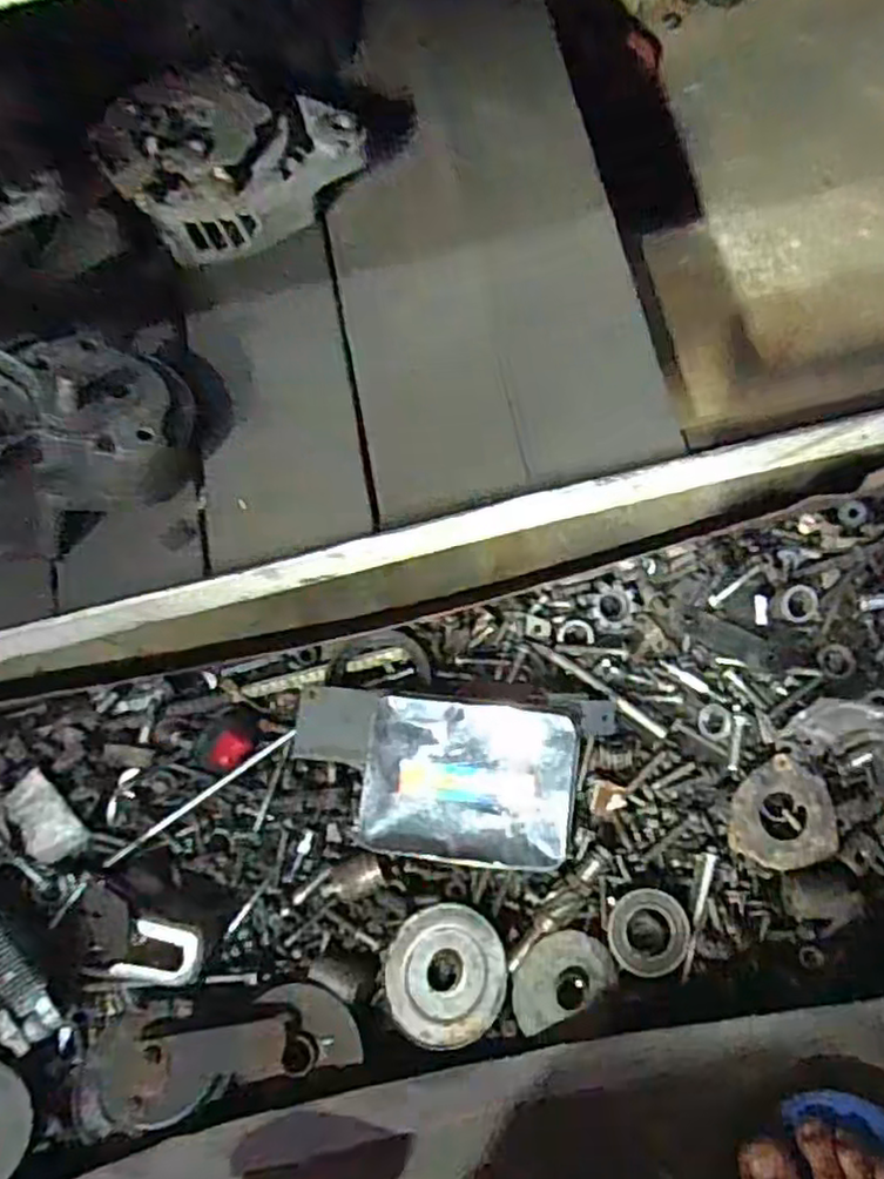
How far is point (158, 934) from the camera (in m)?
0.455
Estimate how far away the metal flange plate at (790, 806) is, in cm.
47.6
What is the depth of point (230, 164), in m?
0.453
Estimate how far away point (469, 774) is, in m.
0.465
